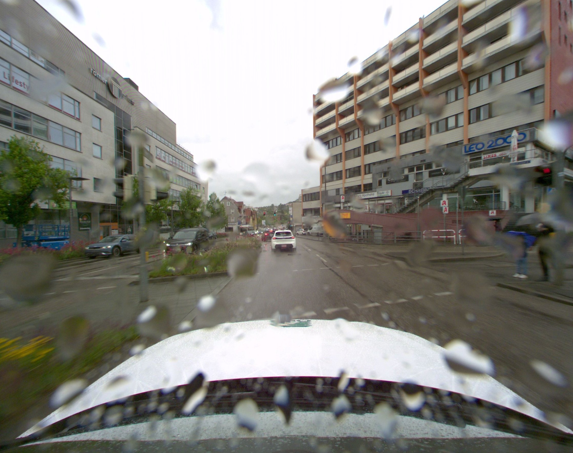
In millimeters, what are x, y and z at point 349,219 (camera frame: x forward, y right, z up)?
(29081, 7453, 795)

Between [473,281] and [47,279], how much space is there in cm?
1443

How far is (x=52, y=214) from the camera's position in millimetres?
27331

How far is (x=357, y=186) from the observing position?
48.8 m

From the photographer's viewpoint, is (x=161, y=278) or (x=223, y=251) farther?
(x=223, y=251)

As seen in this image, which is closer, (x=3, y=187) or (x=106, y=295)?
(x=106, y=295)

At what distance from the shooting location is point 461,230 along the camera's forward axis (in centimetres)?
1729

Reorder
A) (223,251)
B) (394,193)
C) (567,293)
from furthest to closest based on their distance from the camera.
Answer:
(394,193) → (223,251) → (567,293)

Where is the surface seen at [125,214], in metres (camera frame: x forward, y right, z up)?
(35.78, -23.03, 1.76)

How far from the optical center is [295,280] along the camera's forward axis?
747 cm

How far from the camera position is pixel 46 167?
17965mm

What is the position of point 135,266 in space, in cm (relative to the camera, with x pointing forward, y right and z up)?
(1227, -744, -192)

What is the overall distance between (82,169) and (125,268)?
25.8 metres

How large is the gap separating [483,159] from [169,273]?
32.3 m

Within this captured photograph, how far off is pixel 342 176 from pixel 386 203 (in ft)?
70.8

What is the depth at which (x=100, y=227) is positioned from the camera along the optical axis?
112 ft

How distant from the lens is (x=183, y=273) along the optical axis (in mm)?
7885

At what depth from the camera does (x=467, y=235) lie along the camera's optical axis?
20.8 metres

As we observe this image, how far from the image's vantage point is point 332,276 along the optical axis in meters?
7.83

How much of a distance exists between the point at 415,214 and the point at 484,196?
43.2 feet

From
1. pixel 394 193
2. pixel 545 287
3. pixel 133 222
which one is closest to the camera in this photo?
pixel 545 287

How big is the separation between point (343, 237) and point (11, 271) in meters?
27.3

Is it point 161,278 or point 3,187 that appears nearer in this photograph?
point 161,278
